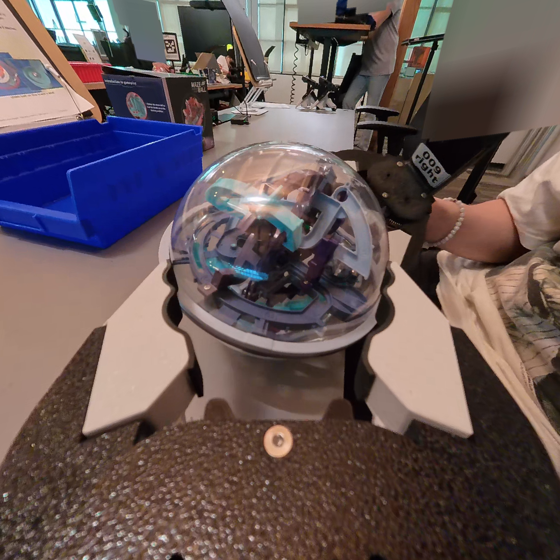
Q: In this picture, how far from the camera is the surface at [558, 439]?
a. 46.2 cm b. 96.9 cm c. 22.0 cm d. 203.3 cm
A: c
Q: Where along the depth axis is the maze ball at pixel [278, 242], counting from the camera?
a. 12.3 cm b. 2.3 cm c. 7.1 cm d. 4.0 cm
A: a
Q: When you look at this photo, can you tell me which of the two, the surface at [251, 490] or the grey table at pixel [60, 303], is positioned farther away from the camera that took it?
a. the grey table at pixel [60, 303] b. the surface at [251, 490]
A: a
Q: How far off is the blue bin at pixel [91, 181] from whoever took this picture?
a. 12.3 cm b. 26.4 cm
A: b
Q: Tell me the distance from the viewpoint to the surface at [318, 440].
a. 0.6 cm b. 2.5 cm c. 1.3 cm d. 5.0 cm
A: d
